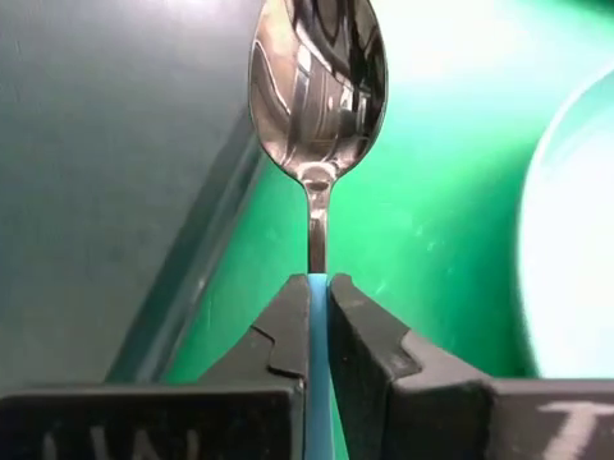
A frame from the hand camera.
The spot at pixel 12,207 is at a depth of 17.3 cm.
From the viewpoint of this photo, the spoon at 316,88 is 11.4 cm away.
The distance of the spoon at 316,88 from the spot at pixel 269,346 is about 7.5 cm.
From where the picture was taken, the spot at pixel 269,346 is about 6.7 cm away.
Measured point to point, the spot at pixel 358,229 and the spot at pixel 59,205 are 13.3 cm apart.
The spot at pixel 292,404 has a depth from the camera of 4.0 cm.
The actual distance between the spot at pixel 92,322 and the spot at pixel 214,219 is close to 6.4 cm.
